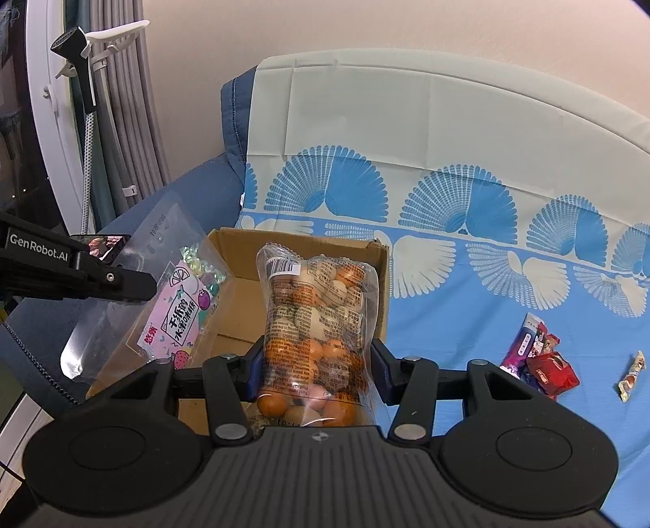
depth reading for the surface at [490, 94] = 49.1 cm.
viewer distance to the surface at [328, 172] = 62.4 cm.
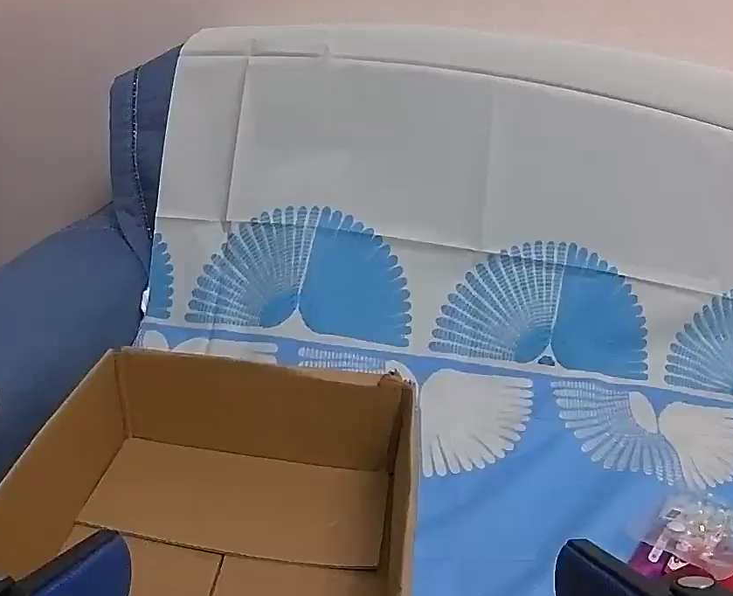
depth reading for the surface at [38, 135] = 103.0 cm.
viewer distance to the surface at [384, 317] = 77.2 cm.
